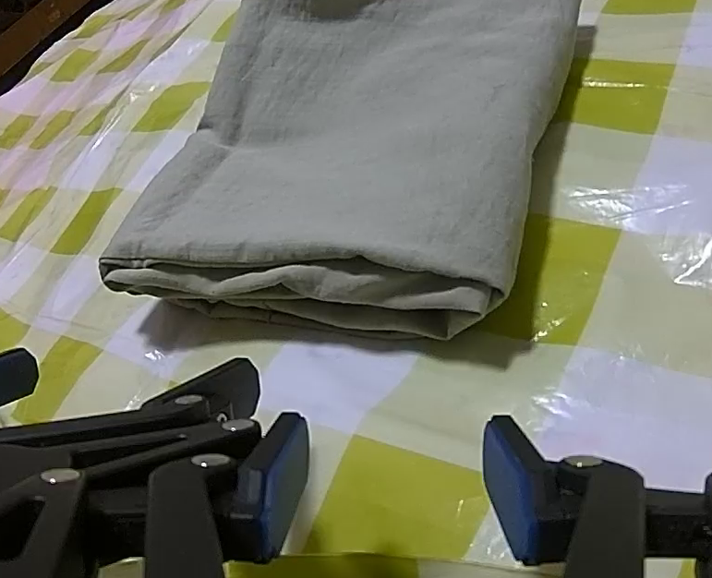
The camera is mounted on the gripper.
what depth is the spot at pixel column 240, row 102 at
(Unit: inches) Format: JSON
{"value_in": 14.0}
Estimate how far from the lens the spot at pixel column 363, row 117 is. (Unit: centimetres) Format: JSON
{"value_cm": 32.1}
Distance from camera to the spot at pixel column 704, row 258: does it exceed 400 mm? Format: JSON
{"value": false}
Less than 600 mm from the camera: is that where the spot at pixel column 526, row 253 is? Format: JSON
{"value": true}
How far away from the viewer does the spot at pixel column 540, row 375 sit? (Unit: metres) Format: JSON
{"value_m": 0.216}
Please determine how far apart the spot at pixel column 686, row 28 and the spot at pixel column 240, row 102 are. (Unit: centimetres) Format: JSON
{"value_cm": 23.8}
